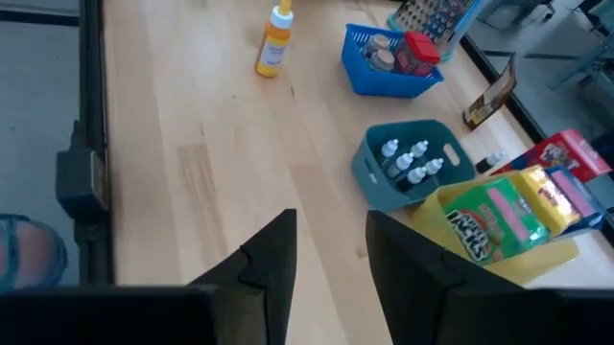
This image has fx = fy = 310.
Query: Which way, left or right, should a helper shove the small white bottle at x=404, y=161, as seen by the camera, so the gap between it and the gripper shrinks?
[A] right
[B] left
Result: B
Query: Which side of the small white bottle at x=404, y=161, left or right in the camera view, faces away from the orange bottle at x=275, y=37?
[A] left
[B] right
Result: B
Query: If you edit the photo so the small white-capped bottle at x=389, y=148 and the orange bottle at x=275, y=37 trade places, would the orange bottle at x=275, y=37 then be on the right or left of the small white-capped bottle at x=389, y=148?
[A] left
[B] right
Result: B
